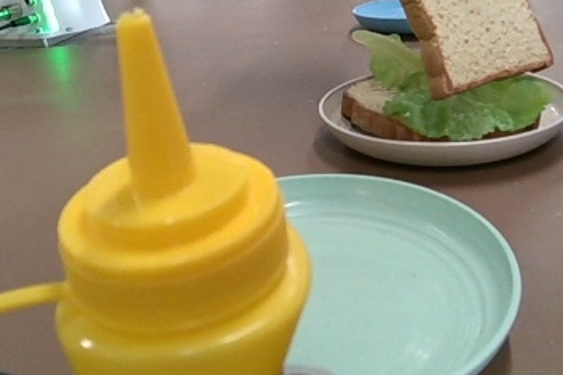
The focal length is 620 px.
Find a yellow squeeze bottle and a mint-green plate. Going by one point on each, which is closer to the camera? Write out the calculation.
Yellow squeeze bottle: pixel (187, 264), depth ≈ 8.5 cm
Mint-green plate: pixel (417, 284), depth ≈ 30.5 cm
Depths: 8.5 < 30.5
Answer: yellow squeeze bottle
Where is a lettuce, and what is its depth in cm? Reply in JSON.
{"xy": [506, 104], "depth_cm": 44.8}
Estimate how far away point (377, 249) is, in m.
0.34
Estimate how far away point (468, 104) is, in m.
0.45
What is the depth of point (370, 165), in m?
0.46
